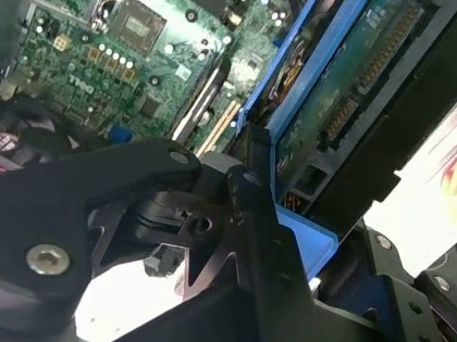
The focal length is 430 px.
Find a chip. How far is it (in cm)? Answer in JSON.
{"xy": [138, 25], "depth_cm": 40.0}
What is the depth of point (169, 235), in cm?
10.6
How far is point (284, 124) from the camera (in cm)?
14.8
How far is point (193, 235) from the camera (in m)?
0.109
